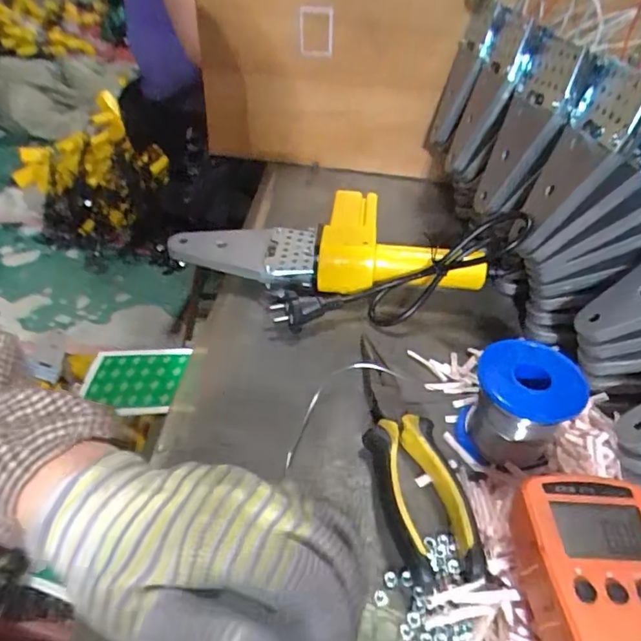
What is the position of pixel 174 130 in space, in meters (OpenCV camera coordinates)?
(-0.321, -0.415, 1.126)

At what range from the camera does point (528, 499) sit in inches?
9.69

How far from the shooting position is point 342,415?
0.35 meters

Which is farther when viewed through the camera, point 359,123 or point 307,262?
point 359,123

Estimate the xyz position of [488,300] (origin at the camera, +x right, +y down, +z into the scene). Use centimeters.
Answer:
(15.1, -1.8, 46.0)

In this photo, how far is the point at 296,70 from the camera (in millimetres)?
528

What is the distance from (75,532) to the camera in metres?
0.21

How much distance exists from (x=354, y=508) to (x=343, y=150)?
18.86 inches

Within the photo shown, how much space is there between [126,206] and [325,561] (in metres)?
2.05

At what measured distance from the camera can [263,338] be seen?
403 millimetres

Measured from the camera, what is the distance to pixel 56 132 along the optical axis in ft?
8.14

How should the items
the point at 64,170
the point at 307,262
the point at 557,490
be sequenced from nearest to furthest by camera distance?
the point at 557,490 < the point at 307,262 < the point at 64,170

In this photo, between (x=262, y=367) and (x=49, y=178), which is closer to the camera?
(x=262, y=367)

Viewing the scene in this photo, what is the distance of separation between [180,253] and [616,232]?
339 millimetres

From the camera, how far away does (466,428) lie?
0.35 meters

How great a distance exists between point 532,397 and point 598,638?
0.414 feet

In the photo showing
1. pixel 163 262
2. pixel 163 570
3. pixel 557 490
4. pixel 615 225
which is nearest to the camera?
pixel 163 570

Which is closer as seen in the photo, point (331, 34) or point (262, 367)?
point (262, 367)

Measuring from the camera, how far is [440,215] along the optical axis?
0.57 metres

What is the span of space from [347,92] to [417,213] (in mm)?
162

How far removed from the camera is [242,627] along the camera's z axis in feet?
0.59

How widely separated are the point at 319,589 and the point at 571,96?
34.4 centimetres

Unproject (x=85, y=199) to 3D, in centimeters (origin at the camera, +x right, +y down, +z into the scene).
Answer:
(-94.8, -48.9, 207.6)
